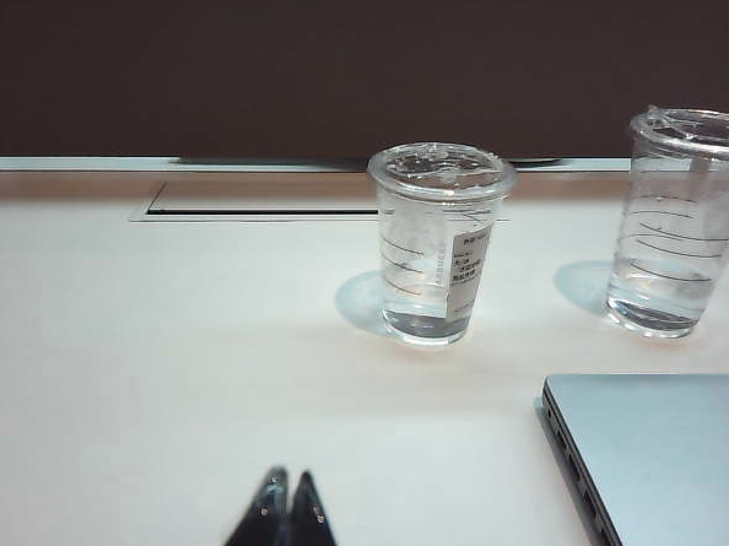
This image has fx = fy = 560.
Prompt: Sideways distance, fingertips to the laptop at pixel (643, 439)? Use cm. A rough figure will do. Tell me briefly.
Response: Approximately 17 cm to the right.

Prompt: How far should I advance the hand so its fingertips are level with the laptop at pixel (643, 439)? Use cm. A rough figure will do. Tell me briefly.
Response: That'd be 15 cm.

